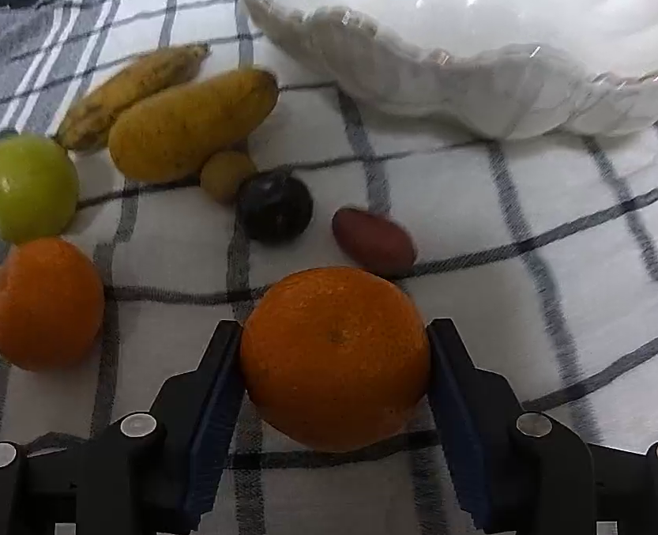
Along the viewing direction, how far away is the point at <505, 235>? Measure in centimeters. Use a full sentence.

The point at <505, 235> is at a depth of 18.0cm.

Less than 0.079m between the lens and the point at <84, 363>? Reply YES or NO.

NO

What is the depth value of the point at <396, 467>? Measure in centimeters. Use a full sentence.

From where the picture was taken, the point at <396, 467> is about 13.8cm away.

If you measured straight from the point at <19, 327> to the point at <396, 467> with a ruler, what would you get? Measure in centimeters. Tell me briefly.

Straight-line distance, the point at <19, 327> to the point at <396, 467>: 12.6cm.

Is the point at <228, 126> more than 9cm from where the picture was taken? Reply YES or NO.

YES

